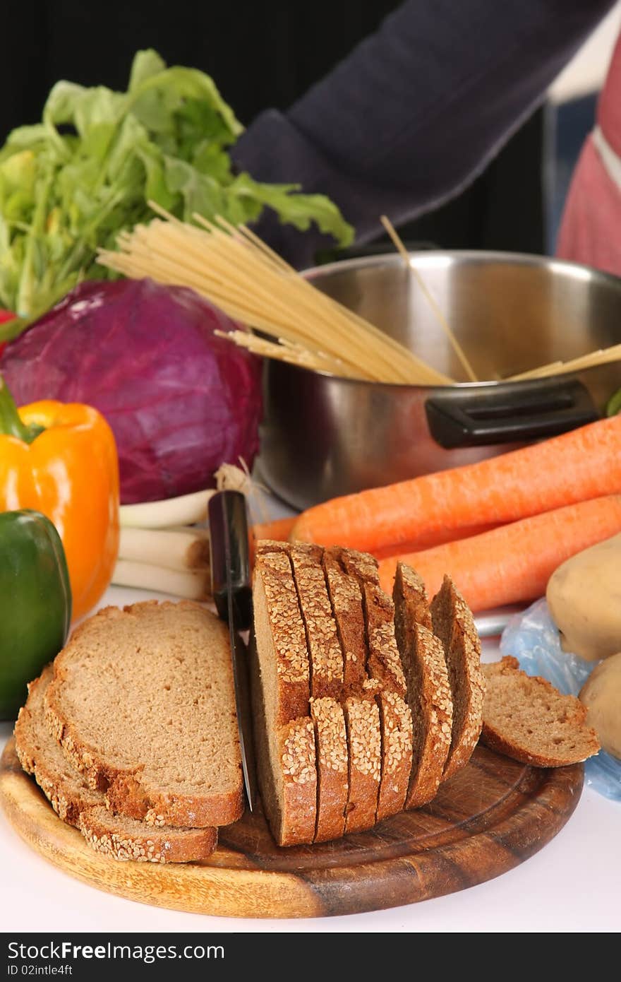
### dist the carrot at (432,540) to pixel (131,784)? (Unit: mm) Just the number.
277

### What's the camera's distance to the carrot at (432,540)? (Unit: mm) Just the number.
929

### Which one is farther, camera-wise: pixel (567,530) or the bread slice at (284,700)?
pixel (567,530)

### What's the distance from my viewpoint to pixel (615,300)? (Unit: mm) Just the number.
1005

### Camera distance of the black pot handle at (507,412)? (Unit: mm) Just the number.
882

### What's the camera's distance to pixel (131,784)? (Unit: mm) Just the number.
707

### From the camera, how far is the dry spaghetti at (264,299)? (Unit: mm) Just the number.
993

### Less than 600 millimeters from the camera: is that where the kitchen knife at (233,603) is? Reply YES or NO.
NO

